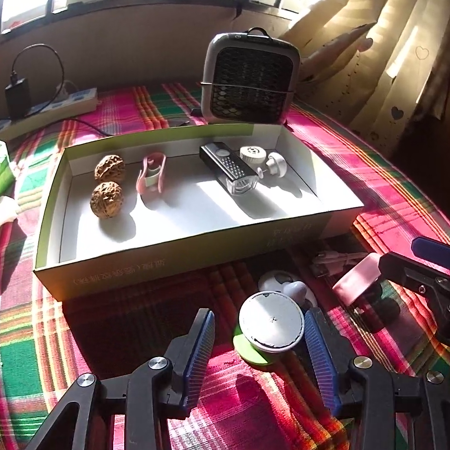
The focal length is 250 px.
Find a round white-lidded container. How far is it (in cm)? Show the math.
Location: (271, 326)
Edge pixels: (248, 298), (296, 346)
Size in the image = sqrt((296 - 248)**2 + (346 - 298)**2) = 68 px
Real size ~ 3.4 cm
Distance = focal length * real size / size in the image = 250 * 3.4 / 68 = 12.5 cm
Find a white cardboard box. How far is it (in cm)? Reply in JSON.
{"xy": [194, 255], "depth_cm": 14.8}
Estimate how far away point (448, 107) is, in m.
0.630
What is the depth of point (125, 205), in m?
0.186
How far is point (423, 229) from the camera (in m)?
0.264
